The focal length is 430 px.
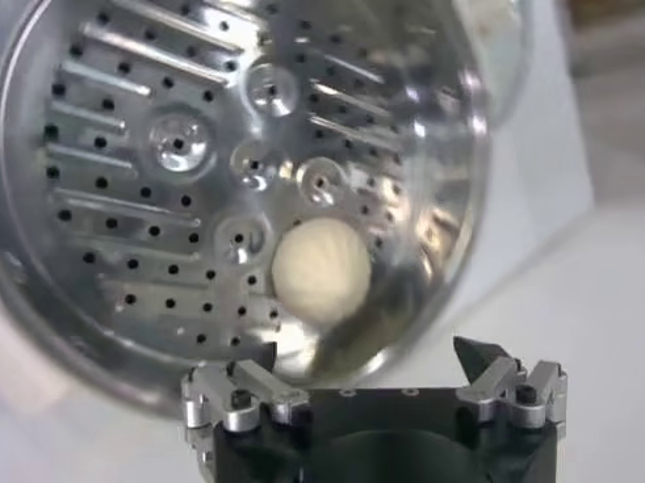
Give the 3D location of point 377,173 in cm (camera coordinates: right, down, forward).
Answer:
(4.3, -5.2, 33.4)

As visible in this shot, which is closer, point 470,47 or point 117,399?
point 117,399

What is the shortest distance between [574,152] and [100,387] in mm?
711

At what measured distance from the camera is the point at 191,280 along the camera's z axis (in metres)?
0.29

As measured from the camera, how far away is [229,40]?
0.927 ft

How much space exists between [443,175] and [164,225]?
0.658ft

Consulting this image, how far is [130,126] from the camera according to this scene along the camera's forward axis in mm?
265

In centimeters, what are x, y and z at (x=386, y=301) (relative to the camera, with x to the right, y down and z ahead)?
(5.0, 4.6, 33.3)

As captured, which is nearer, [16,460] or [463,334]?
[16,460]

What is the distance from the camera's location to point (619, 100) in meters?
0.97

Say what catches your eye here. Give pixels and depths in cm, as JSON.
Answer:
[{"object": "bun", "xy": [319, 265], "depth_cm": 28.8}]

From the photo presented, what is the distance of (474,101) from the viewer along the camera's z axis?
289mm

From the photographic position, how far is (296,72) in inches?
11.94

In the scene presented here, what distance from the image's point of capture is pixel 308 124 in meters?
0.31

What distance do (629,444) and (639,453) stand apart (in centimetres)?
1.0

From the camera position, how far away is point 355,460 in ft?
0.42

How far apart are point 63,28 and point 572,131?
2.212ft

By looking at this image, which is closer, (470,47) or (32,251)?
(32,251)
